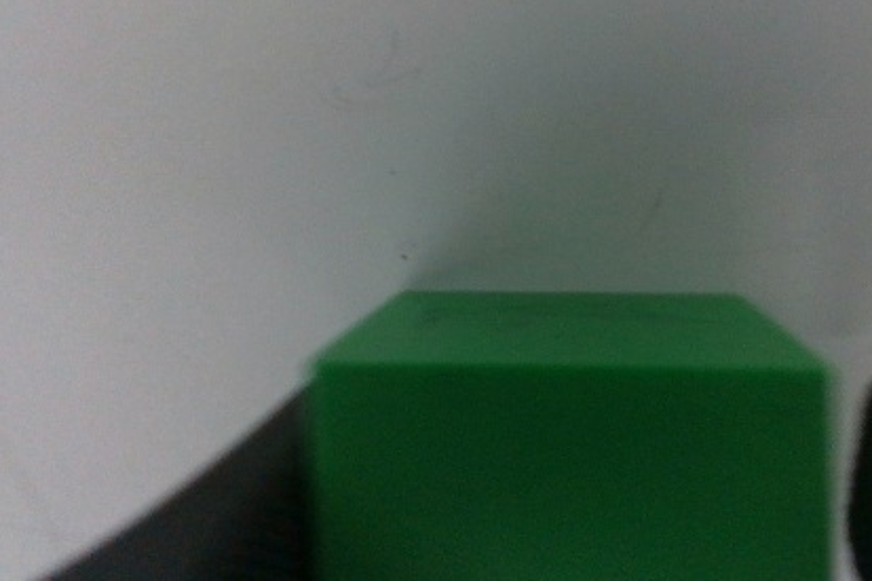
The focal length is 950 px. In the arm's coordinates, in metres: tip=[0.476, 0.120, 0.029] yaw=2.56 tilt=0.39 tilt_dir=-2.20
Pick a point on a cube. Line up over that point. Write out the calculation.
Cube: at (571, 434)
Going straight down, the gripper lands at: (598, 463)
Offset right in the picture ≈ -0.004 m
Offset up in the picture ≈ 0.010 m
Picture right, in the arm's axes = (cos(yaw), sin(yaw)) = (cos(2.56), sin(2.56)) = (-0.836, 0.549)
Picture up, in the arm's axes = (-sin(yaw), cos(yaw)) = (-0.549, -0.836)
Move = offset right × picture right + offset up × picture up = -0.004 × (-0.836, 0.549) + 0.010 × (-0.549, -0.836) = (-0.002, -0.011) m
Goal = tip + move = (0.476, 0.120) + (-0.002, -0.011) = (0.474, 0.109) m
Distance to move = √((-0.002)² + (-0.011)²) = 0.011 m
Lined up before the move (within 0.02 m)? 0.011 < 0.02, so yes
